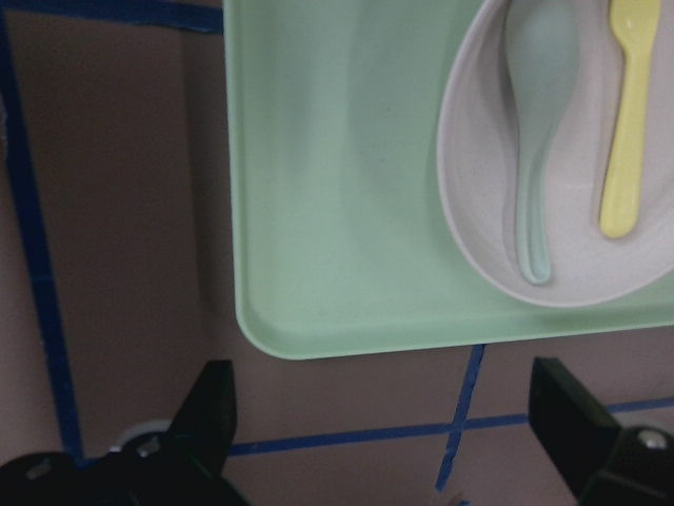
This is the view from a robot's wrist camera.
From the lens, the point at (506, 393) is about 33.9 cm away.
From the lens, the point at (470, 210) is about 26.6 cm away.
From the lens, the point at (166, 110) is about 21.0 cm away.
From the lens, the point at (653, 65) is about 25.6 cm away.
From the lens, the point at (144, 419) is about 27.5 cm away.
